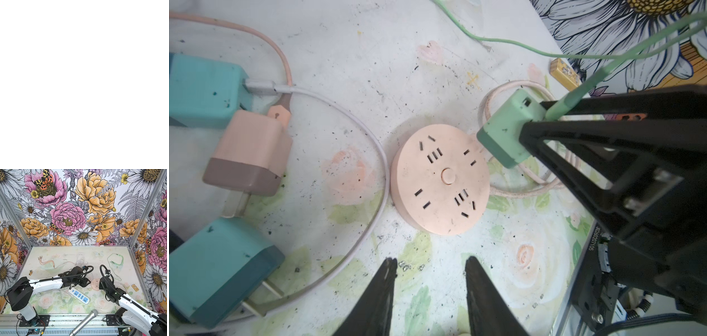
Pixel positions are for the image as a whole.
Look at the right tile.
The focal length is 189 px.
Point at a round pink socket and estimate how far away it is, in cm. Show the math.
Position in the image: (440, 180)
Edges: (440, 123), (440, 234)
Apparent size = 234 - 123 = 111 px
Actual size ~ 9.8 cm
Depth = focal length * actual size / apparent size = 189 * 9.8 / 111 = 16.7 cm
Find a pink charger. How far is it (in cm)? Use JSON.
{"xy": [248, 158], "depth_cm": 11.5}
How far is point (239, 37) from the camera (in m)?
0.16
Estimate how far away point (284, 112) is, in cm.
15.2
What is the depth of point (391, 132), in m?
0.20
